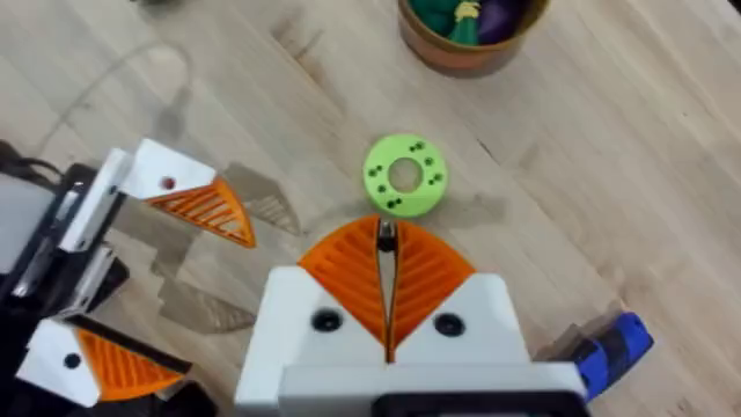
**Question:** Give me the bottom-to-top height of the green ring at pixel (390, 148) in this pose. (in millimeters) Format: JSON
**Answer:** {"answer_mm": 21}

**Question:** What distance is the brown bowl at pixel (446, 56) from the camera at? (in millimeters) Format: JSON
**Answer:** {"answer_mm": 398}

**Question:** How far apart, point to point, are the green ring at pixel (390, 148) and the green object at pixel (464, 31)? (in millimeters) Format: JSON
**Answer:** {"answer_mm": 133}

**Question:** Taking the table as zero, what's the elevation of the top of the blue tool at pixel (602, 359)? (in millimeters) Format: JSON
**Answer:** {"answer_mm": 36}

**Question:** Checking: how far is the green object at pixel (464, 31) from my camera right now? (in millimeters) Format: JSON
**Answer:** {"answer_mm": 397}

